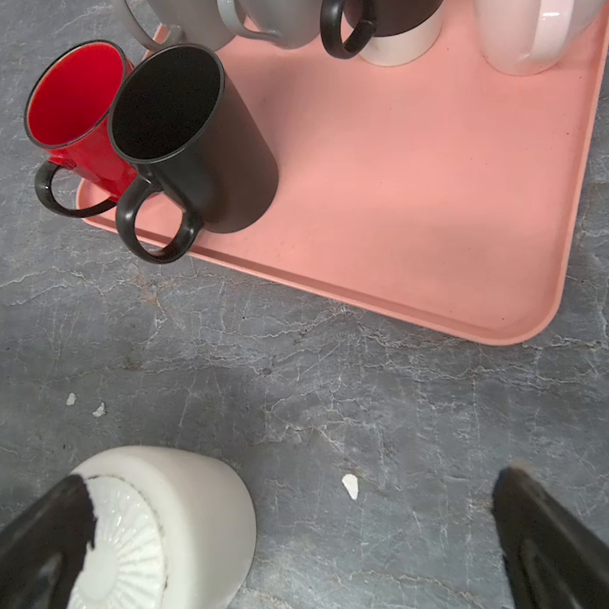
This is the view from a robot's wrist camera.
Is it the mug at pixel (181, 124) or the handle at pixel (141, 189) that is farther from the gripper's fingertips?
The mug
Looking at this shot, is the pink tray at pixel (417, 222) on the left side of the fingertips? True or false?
False
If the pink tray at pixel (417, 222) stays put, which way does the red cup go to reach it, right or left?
Right
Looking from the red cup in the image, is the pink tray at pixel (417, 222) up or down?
Down
